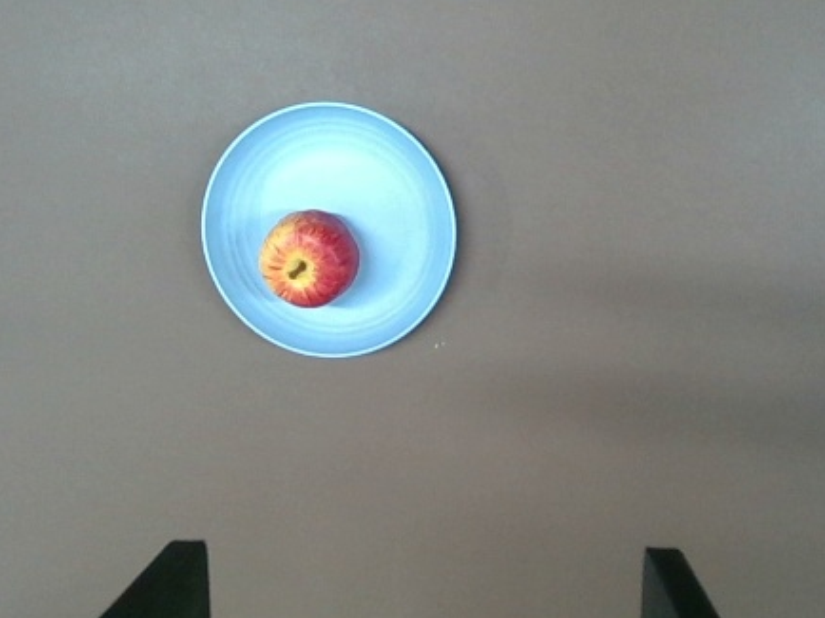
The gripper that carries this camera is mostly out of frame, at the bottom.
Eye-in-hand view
Centering the tool tip on the apple at column 306, row 259 calls for a sideways translation of 0.112 meters left.
The range from the camera to the apple at column 306, row 259 is 0.537 meters.
